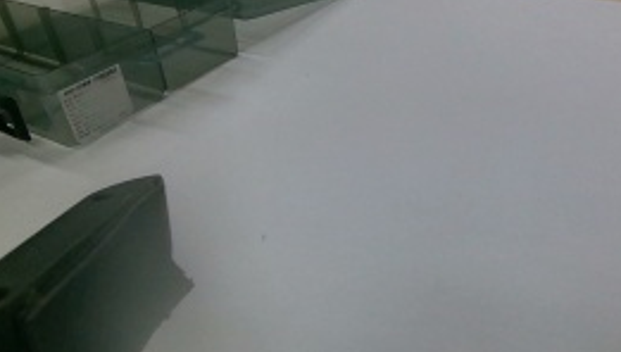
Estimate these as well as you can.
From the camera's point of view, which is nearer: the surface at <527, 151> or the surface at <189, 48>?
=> the surface at <527, 151>
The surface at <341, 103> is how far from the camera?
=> 283 millimetres
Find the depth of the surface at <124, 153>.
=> 267 millimetres
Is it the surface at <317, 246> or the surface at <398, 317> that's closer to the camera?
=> the surface at <398, 317>
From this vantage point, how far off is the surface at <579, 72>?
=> 279 millimetres
